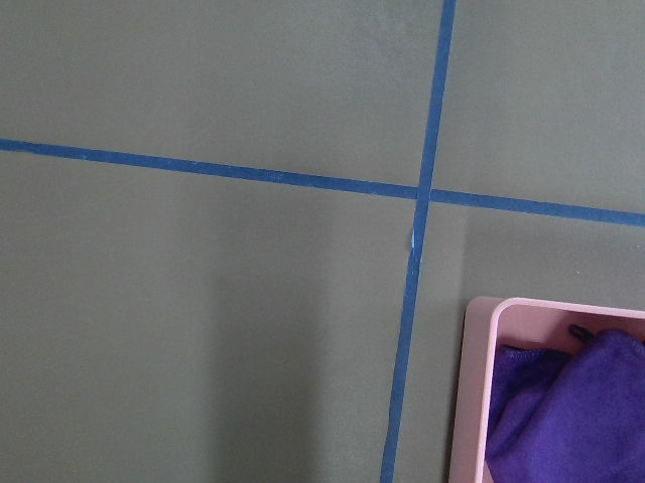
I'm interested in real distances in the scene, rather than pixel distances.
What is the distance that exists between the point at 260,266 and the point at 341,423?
0.144 m

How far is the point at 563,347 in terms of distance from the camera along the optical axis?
1.193 ft

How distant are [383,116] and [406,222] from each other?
0.089m

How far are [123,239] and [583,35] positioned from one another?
41.1 cm

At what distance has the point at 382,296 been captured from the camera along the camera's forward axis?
1.242 feet

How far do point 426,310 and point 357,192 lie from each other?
0.364 ft

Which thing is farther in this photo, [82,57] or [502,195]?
[82,57]

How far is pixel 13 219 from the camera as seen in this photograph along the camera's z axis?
1.320 ft

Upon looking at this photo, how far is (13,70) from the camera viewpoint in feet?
1.327

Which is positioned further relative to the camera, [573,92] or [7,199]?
[7,199]

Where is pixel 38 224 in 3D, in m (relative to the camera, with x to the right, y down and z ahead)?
(-0.245, -0.013, 0.401)

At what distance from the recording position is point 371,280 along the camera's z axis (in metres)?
0.379

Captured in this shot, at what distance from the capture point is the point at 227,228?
15.30 inches

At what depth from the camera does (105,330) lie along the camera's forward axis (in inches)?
15.54

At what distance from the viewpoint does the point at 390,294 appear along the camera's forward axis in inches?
14.88

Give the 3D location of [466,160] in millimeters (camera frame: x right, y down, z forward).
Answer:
(115, -64, 375)

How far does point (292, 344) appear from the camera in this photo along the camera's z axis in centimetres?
38.3

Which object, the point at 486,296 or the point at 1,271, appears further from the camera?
the point at 1,271

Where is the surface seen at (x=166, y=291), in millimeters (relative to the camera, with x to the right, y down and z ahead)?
(-132, 43, 391)

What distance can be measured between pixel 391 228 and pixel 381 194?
0.029 metres

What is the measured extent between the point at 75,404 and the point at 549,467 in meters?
0.378
